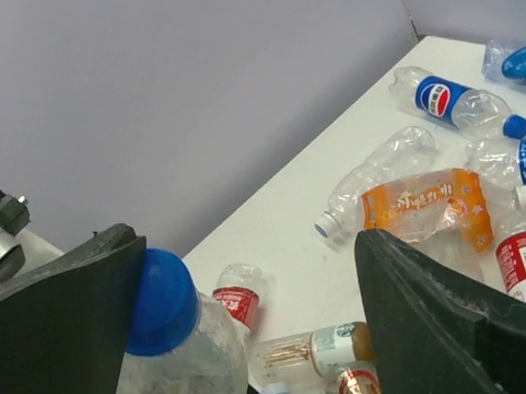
Query: The distance from the gripper fingertips to the blue cap at pixel <166, 313> is what?
1. 5.0cm
2. 3.4cm
3. 7.2cm
Result: 2. 3.4cm
